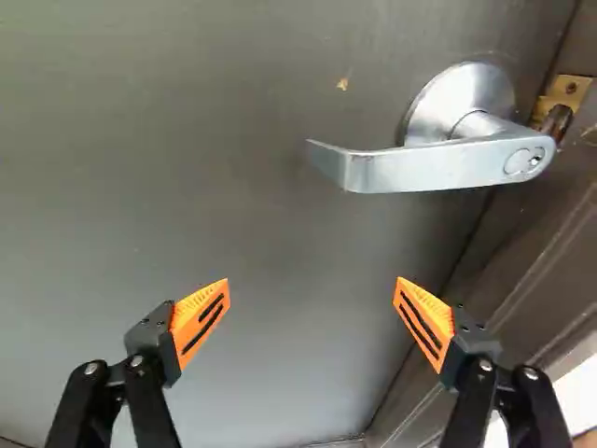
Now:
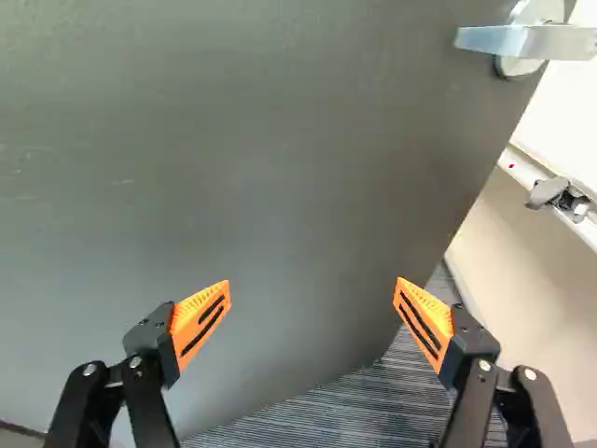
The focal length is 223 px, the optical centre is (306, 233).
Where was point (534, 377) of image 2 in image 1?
on the gripper
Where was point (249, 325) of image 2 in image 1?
hidden
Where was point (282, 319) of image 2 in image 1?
hidden
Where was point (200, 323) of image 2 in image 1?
on the gripper
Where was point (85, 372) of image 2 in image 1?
on the gripper
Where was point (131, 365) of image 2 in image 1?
on the gripper
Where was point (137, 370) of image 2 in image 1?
on the gripper
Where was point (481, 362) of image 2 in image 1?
on the gripper
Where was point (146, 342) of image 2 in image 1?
on the gripper
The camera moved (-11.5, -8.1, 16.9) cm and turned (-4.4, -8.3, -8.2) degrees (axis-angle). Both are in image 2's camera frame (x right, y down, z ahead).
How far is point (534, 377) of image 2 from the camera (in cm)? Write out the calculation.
In image 1: it moves with the camera, so can't triangulate
Depth by eye ~ 9.4 cm
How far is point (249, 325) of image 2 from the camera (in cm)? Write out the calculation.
In image 1: hidden, so can't triangulate
Depth by eye ~ 45.4 cm
